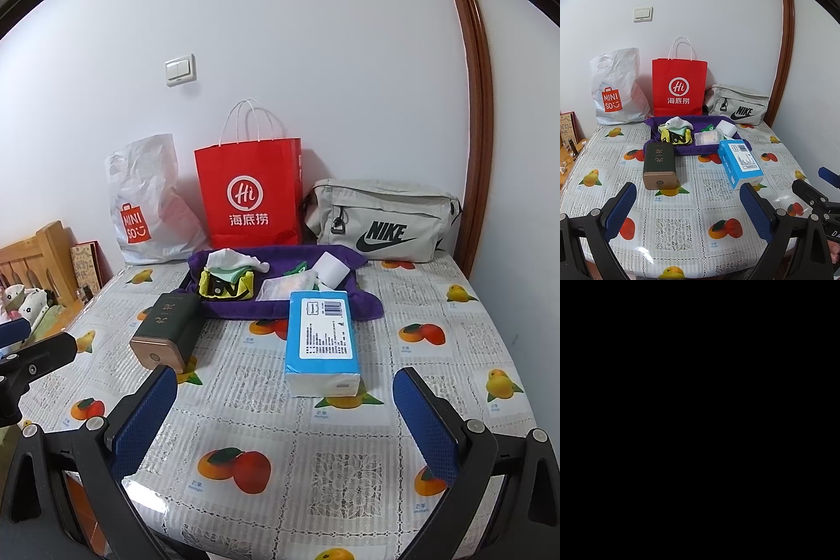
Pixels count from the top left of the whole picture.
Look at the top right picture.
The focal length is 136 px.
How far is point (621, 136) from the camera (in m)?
0.488
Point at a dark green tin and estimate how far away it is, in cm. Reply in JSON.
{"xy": [659, 162], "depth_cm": 32.6}
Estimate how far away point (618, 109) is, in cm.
47.8
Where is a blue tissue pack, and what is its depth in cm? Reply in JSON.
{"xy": [739, 162], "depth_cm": 35.4}
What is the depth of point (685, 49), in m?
0.531
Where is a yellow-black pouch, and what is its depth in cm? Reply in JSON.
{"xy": [676, 138], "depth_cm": 45.8}
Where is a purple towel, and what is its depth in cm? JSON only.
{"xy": [690, 147], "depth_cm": 42.3}
